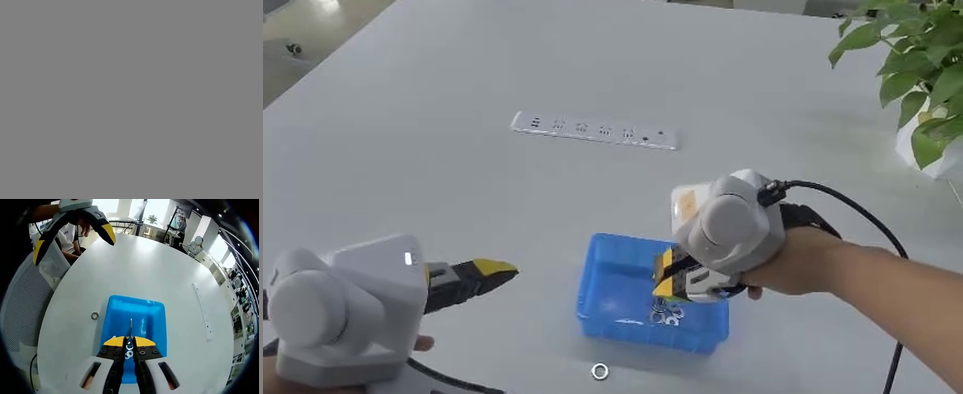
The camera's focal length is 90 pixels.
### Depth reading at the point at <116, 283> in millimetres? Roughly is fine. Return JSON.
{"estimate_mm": 260}

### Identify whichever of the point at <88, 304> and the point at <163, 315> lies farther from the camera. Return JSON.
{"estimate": "point at <88, 304>"}

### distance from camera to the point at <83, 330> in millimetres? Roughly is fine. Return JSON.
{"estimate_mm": 170}

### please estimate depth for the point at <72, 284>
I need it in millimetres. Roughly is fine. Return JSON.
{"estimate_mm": 229}

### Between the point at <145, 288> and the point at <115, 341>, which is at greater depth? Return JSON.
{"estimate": "point at <145, 288>"}

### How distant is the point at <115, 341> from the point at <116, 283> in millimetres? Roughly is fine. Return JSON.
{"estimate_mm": 195}

